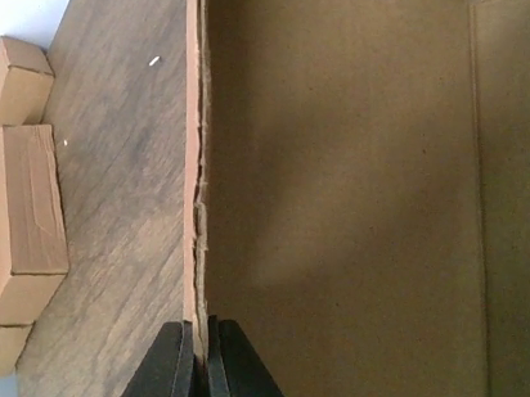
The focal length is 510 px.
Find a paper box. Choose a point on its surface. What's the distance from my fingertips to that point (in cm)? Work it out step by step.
Where the fingertips would meet: at (201, 351), depth ~ 9.5 cm
Paper box: at (26, 246), depth ~ 45.4 cm
Forward = object depth - fingertip depth = 45.4 - 9.5 = 35.9 cm
Right of the fingertips ~ -15.6 cm
Down from the fingertips ~ 3.6 cm
Distance = sqrt(forward**2 + right**2 + down**2) = sqrt(35.9**2 + (-15.6)**2 + 3.6**2) = 39.3 cm
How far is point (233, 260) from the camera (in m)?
0.12
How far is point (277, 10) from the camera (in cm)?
13.9
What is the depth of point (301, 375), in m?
0.13
